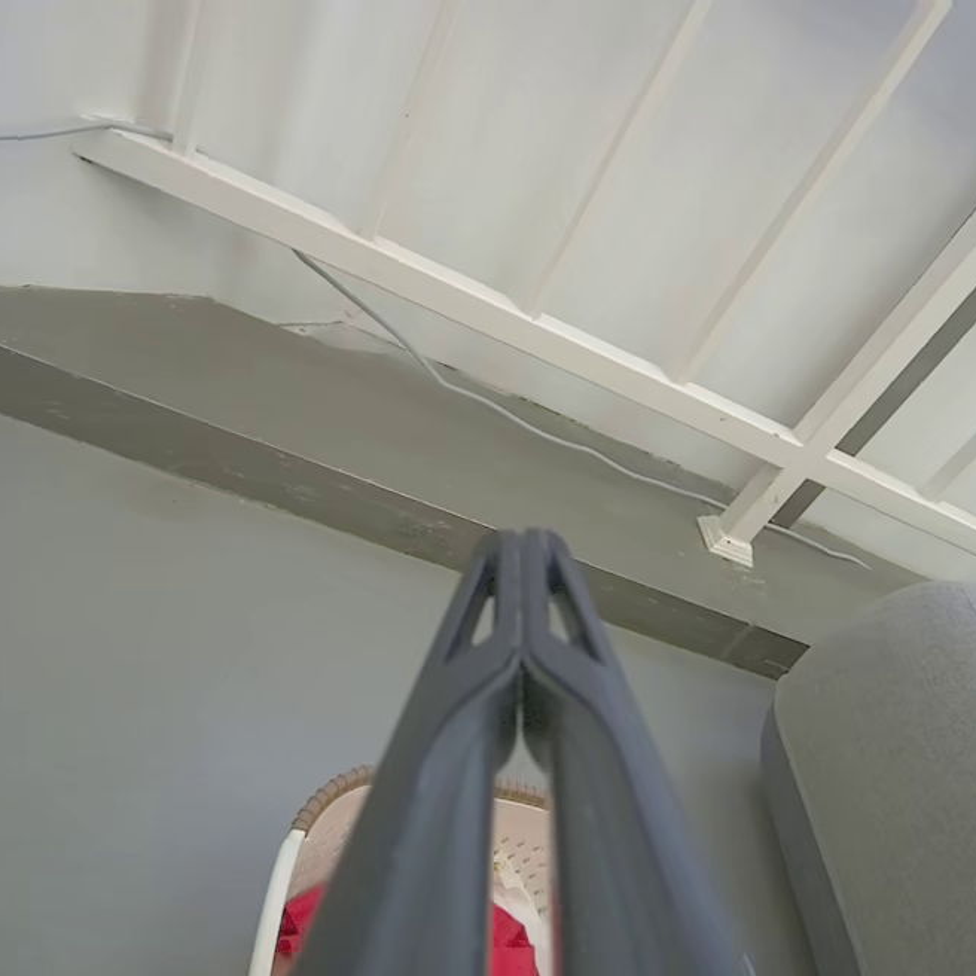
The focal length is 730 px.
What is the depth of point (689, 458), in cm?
112.8
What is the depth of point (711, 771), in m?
0.768
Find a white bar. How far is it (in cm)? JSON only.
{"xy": [238, 198], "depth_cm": 71.3}
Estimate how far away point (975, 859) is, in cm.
48.8
